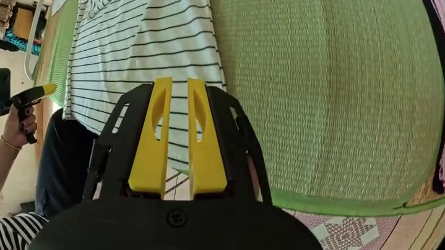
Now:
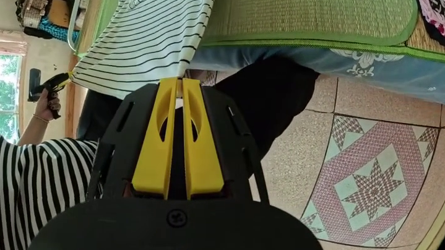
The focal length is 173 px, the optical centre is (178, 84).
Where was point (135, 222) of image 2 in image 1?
on the gripper
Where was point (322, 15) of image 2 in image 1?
[325, 169]
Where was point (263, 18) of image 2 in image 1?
hidden
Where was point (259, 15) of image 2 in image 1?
hidden
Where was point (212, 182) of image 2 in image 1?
on the gripper
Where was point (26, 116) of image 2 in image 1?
out of view
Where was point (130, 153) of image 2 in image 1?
on the gripper
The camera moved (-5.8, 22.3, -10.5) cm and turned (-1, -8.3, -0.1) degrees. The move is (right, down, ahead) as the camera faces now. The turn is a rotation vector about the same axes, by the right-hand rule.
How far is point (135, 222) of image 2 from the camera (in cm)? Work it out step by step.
Match in image 1: it moves with the camera, so can't triangulate
Estimated depth ≈ 4.3 cm
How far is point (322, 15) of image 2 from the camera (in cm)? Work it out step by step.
Match in image 1: (325, 169)
Lens distortion: too large to triangulate
Estimated depth ≈ 22.9 cm
